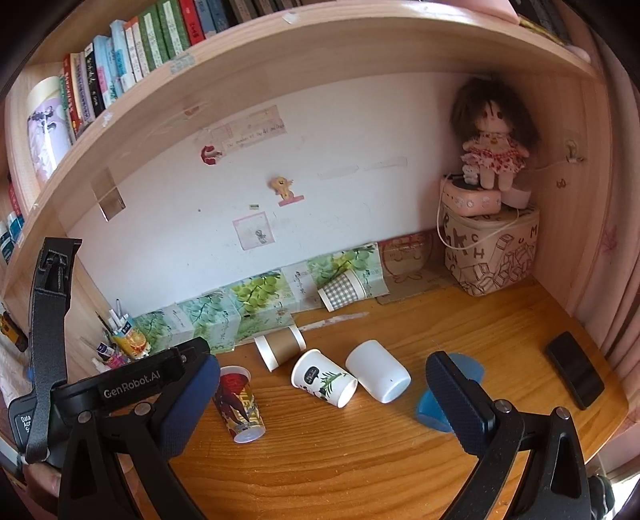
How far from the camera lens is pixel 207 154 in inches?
14.73

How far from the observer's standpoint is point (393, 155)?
406mm

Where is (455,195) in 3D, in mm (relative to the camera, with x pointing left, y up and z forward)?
(-234, 155, 377)

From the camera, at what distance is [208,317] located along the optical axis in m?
0.592

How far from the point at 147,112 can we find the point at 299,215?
0.381 metres

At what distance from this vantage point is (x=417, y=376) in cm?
35.3

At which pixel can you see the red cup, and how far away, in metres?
[240,404], 0.329 metres

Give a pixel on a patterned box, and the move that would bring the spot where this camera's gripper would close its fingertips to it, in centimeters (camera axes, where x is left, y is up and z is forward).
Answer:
[490, 251], offset (-30.0, 9.2, 24.2)

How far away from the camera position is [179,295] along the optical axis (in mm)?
546

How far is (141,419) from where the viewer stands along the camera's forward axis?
5.5 centimetres

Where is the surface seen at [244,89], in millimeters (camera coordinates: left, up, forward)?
(135, 330, 309)

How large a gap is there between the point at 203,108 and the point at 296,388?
20.69 inches

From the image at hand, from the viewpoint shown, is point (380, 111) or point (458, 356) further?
point (380, 111)

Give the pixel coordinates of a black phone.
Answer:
(576, 373)

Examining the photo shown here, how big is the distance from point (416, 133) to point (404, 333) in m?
0.378

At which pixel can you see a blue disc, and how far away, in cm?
(432,411), 25.8 cm

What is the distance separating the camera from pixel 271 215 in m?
0.461

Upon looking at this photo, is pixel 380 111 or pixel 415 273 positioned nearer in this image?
pixel 380 111

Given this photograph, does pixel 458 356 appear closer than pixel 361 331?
Yes

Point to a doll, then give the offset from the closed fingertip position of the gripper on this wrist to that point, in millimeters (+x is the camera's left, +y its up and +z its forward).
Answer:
(491, 136), offset (-292, 291, 170)

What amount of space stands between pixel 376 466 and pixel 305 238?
0.425m

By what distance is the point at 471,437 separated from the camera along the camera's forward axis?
0.201 ft
